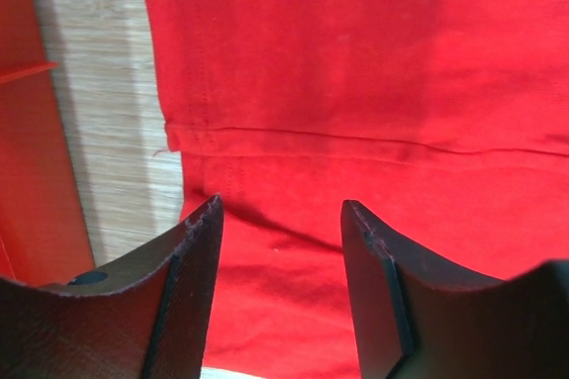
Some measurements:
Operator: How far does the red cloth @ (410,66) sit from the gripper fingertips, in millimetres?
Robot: The gap is 74 millimeters.
